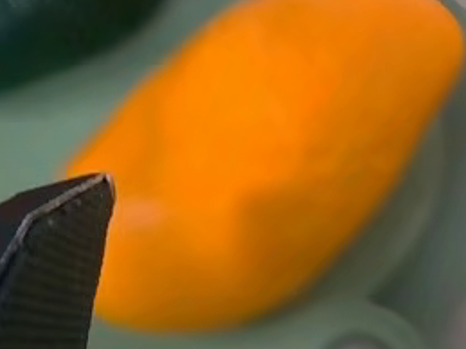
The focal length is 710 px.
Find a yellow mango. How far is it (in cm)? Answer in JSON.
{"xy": [254, 152], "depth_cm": 14.4}
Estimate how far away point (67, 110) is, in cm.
22.0
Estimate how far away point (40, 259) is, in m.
0.07
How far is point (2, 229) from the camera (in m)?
0.07
